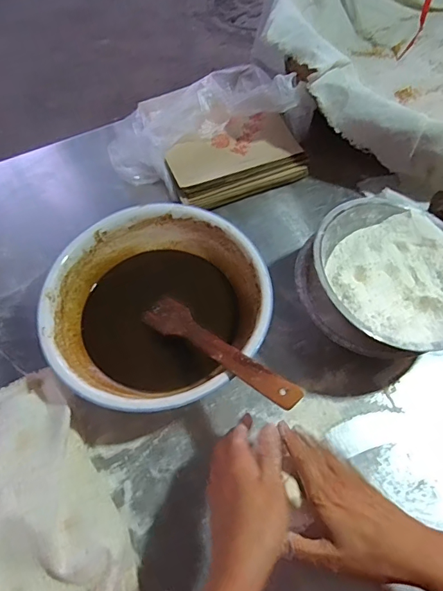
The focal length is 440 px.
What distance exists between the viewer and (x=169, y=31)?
2369 millimetres

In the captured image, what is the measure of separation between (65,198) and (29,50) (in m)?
2.220

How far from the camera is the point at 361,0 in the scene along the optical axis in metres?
0.792

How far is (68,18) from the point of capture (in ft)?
7.889

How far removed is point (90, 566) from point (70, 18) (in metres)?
2.755

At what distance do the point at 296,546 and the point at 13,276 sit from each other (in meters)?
0.482

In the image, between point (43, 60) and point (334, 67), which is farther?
point (43, 60)

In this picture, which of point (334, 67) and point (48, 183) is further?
point (48, 183)

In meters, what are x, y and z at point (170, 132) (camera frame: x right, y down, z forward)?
(-0.074, -0.236, 0.639)

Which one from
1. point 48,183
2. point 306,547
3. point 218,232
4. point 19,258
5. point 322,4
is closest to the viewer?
point 306,547

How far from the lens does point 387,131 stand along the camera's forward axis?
0.564 metres

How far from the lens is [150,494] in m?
0.473

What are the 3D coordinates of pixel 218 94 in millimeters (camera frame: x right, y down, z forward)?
(-4, -301, 659)

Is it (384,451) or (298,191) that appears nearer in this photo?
(384,451)

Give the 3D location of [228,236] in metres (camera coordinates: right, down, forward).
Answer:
(0.009, -0.072, 0.533)

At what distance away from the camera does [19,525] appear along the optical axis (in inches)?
15.87

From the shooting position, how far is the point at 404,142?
0.572 metres

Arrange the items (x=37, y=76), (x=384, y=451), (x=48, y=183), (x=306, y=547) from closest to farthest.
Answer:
(x=306, y=547) → (x=384, y=451) → (x=48, y=183) → (x=37, y=76)

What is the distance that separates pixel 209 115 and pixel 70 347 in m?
0.393

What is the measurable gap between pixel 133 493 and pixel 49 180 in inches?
19.05

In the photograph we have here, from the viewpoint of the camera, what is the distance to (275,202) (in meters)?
0.674

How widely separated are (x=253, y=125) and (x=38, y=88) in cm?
209.1

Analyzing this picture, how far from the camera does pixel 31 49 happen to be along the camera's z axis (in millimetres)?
2375
